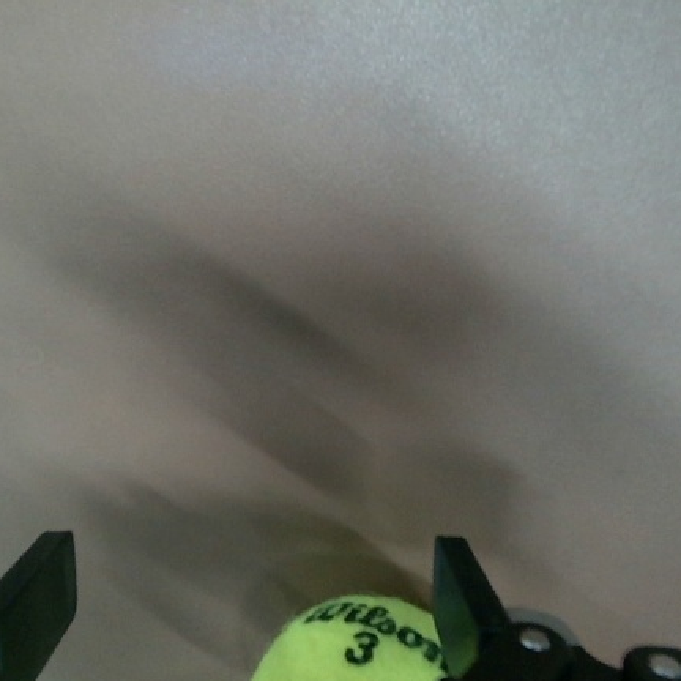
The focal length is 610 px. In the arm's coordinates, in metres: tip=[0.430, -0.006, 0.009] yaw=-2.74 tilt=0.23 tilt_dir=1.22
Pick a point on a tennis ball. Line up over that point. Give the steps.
Tennis ball: at (347, 661)
Where the gripper would land: (268, 526)
Error right in the image ≈ 0.025 m
Error up in the image ≈ -0.016 m
Image right, in the arm's axes = (cos(yaw), sin(yaw)) = (cos(-2.74), sin(-2.74)) = (-0.920, -0.391)
Image up, in the arm's axes = (-sin(yaw), cos(yaw)) = (0.391, -0.920)
Move = error right × image right + error up × image up = 0.025 × (-0.920, -0.391) + (-0.016) × (0.391, -0.920) = (-0.029, 0.005) m
Goal = tip + move = (0.430, -0.006) + (-0.029, 0.005) = (0.401, -0.001) m
Distance to move = √((-0.029)² + 0.005²) = 0.029 m
Lined up before moving (within 0.02 m)? 0.029 ≥ 0.02, so no
